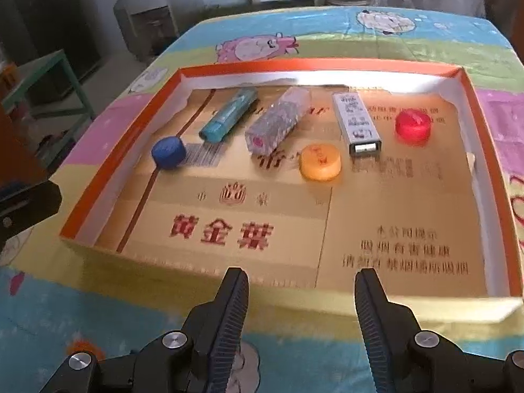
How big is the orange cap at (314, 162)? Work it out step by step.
Real size ~ 2.9 cm
Endpoints: (300, 162), (341, 162)
Size in pixels = 341 - 300 = 41 px
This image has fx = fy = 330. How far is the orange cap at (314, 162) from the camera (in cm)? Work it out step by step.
Depth = focal length * real size / size in pixels = 330 * 2.9 / 41 = 23.3 cm
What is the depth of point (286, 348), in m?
0.164
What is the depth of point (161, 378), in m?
0.061
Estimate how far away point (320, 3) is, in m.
1.514
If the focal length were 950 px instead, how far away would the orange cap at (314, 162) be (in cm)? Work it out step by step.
Depth = focal length * real size / size in pixels = 950 * 2.9 / 41 = 67.2 cm
